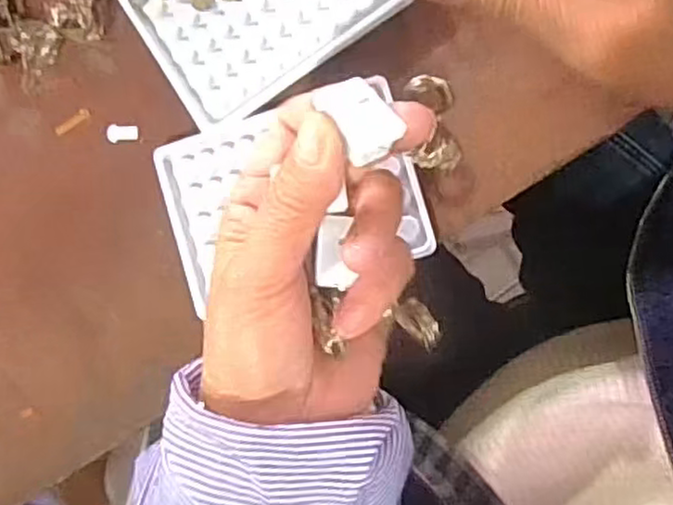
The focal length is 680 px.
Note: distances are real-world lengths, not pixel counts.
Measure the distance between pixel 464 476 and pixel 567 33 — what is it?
0.222m

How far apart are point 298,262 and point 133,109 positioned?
195 mm

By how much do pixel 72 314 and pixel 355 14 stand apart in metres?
0.227

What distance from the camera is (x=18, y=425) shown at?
39.8 cm

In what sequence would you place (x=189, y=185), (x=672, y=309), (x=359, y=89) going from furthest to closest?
(x=189, y=185)
(x=672, y=309)
(x=359, y=89)

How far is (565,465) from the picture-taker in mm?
320

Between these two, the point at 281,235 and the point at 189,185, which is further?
the point at 189,185

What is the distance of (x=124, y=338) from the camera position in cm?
39.2

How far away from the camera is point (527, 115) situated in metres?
0.334

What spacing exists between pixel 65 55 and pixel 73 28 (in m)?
0.016

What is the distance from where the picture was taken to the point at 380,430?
25.2 cm

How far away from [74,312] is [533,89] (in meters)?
0.277

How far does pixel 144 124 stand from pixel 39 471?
0.201m

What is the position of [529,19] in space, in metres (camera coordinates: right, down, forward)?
(0.058, -0.070, 0.197)

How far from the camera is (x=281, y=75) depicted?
0.347 meters

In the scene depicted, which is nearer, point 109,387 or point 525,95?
point 525,95

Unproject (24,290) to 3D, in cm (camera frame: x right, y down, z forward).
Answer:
(-17.6, 2.0, 39.8)

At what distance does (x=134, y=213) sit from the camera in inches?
15.21

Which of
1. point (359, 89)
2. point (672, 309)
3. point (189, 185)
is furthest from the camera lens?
point (189, 185)

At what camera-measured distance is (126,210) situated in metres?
0.388

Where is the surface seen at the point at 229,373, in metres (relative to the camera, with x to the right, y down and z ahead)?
(-0.037, 0.042, 0.245)

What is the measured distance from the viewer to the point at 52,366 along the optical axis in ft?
1.293

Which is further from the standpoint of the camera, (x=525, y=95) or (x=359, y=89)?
(x=525, y=95)
